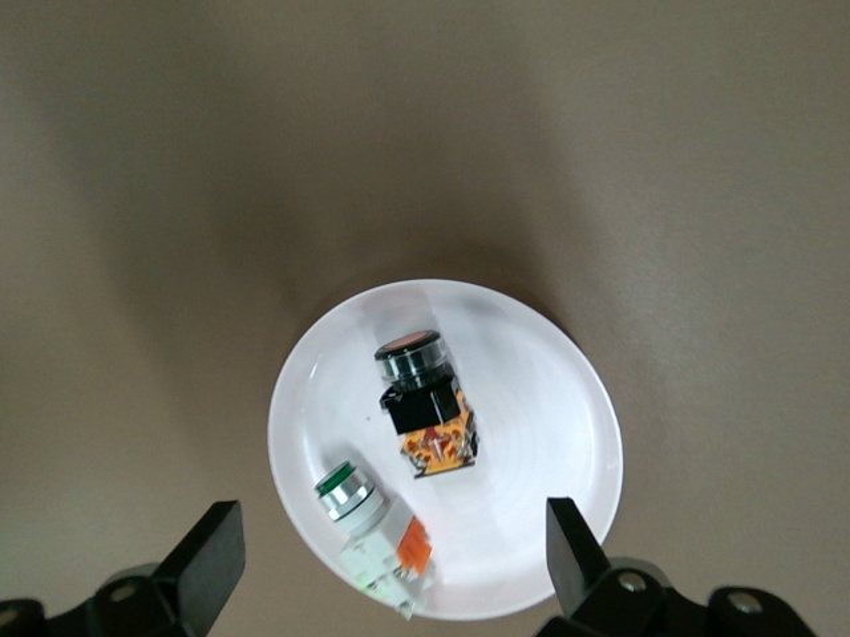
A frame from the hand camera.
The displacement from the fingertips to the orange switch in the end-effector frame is 1.0 centimetres to the right, 0.9 centimetres up and 8.5 centimetres forward.
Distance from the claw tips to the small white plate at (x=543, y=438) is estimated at 12.2 centimetres.
